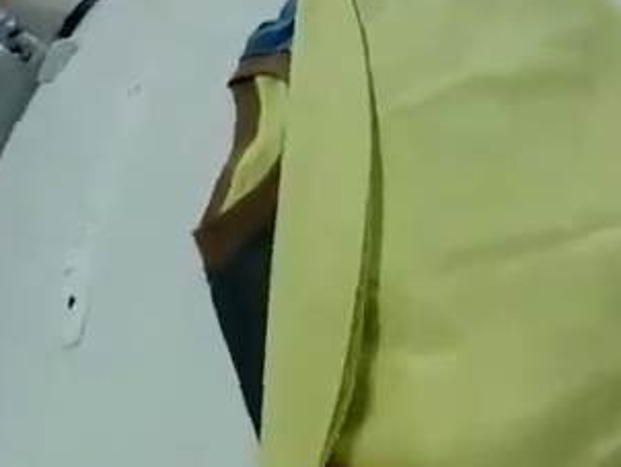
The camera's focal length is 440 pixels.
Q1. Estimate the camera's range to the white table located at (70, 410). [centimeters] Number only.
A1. 21.6

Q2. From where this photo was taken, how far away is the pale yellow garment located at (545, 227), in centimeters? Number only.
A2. 12.4

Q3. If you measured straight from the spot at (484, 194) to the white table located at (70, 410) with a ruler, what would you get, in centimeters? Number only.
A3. 24.5

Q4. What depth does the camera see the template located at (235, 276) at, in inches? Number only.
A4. 7.3

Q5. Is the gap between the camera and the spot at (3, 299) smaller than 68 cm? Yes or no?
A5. yes

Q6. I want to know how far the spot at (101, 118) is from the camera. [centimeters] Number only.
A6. 41.4

